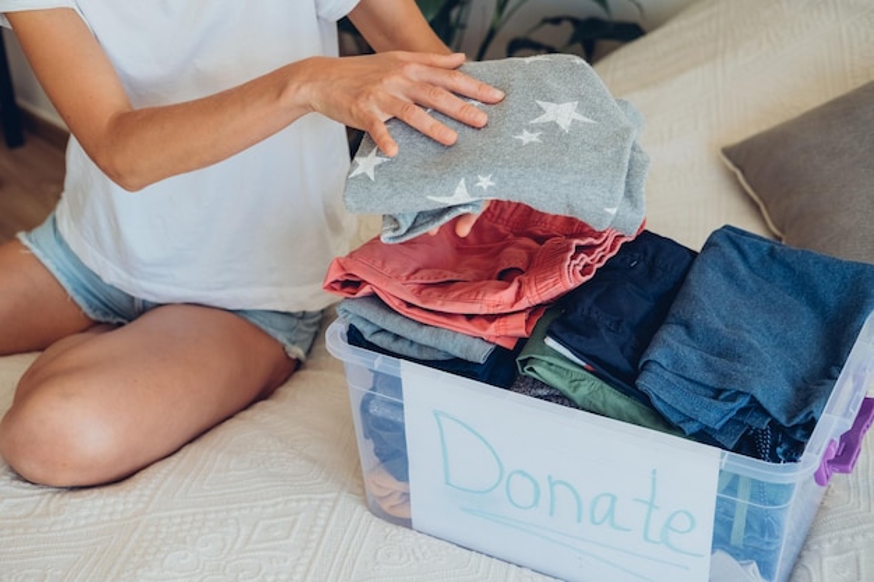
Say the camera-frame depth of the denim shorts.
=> I'd estimate 1.52 meters.
